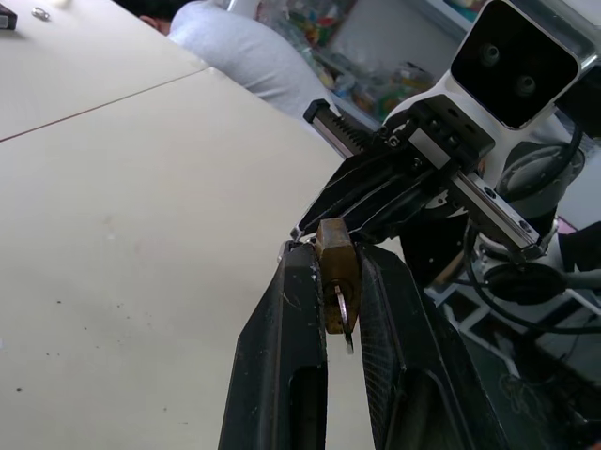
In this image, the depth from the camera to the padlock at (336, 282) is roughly 9.4 cm.
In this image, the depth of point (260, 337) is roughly 6.7 cm.
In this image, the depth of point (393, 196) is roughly 14.7 cm.
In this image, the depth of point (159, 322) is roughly 21.3 cm.
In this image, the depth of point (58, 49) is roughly 38.8 cm.
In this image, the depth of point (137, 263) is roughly 23.6 cm.
